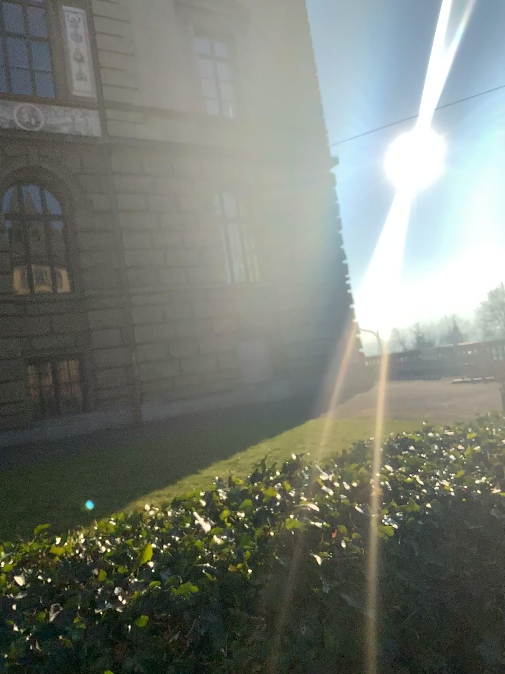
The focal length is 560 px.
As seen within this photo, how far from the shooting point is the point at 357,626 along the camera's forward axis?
51.5 inches

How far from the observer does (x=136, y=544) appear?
145 cm

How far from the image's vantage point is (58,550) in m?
1.45

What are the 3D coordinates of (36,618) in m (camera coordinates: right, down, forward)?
(-0.44, 0.59, 1.15)

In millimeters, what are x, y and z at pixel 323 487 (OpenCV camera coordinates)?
(232, 506, 1818)

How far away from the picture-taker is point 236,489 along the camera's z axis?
5.97ft

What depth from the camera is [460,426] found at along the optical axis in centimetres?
235

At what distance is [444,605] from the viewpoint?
1441 mm

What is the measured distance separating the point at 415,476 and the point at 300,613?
713mm

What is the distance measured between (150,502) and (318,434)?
982 millimetres

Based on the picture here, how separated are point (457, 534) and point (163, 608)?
86 centimetres

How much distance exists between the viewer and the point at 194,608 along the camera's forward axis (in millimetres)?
1253

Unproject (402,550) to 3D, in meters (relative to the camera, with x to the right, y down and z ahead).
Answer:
(0.40, 0.58, 1.49)

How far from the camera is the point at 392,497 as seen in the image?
171 cm

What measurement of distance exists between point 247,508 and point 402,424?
1.10 metres

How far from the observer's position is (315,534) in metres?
1.51
